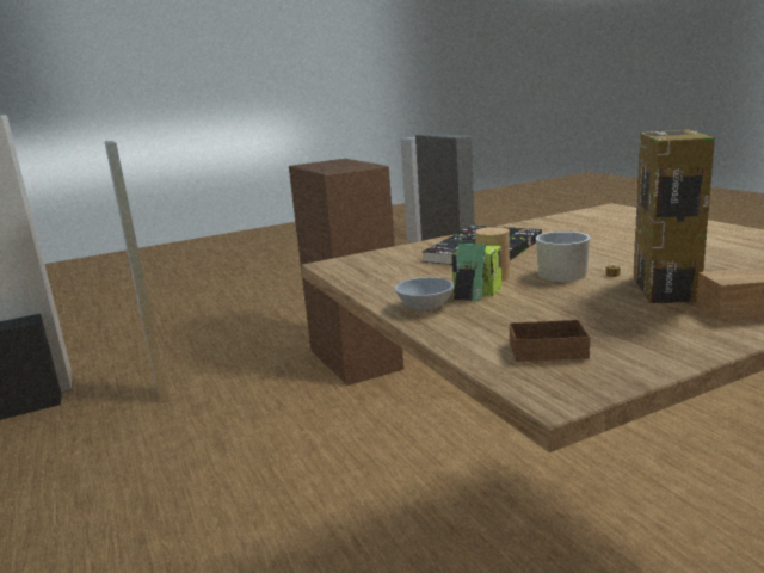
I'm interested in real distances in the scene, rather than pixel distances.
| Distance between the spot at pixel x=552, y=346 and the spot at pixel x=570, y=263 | 319 mm |
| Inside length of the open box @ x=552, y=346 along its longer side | 88 mm |
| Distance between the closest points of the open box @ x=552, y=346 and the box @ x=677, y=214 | 180 mm |
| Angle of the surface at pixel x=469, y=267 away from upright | 22° |
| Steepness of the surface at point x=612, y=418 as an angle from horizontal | 90° |
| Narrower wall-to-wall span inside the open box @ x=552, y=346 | 57 mm |
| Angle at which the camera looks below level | 18° |
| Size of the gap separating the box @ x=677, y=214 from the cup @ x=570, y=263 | 71 mm |
